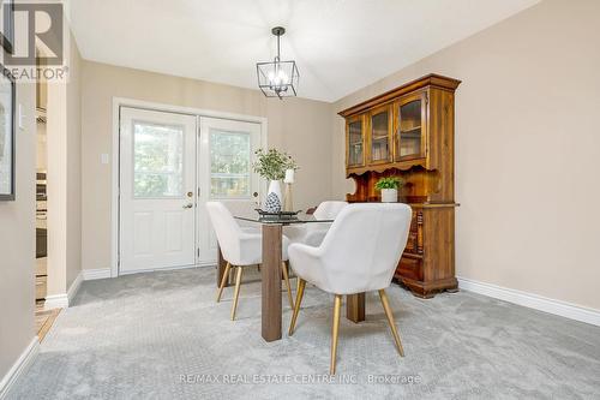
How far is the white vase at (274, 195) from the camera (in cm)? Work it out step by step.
Endpoints: (273, 179), (273, 211)
Actual size ~ 25.5 cm
Size in the image = 211 - 179 = 32 px
Focal length ~ 310 px
Depth = focal length * actual size / size in the image = 310 * 25.5 / 32 = 247.0 cm
